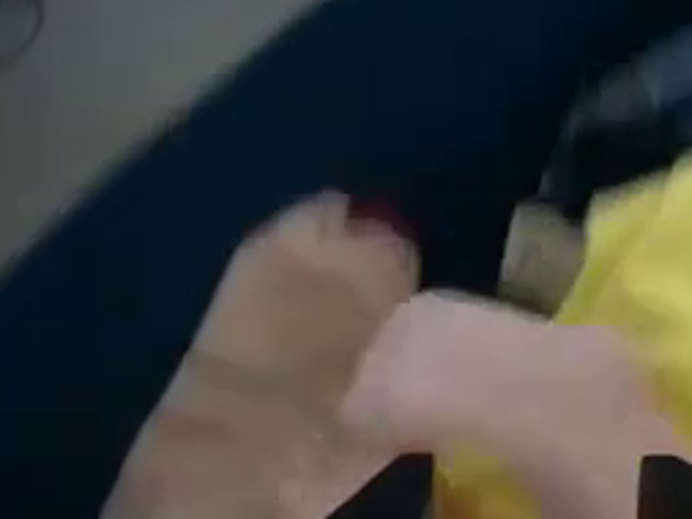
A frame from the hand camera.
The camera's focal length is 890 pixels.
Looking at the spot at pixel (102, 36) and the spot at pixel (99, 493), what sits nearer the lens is the spot at pixel (99, 493).
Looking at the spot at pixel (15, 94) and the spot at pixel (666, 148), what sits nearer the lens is the spot at pixel (666, 148).
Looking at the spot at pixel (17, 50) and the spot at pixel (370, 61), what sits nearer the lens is the spot at pixel (370, 61).
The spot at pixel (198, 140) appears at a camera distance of 0.270 m.
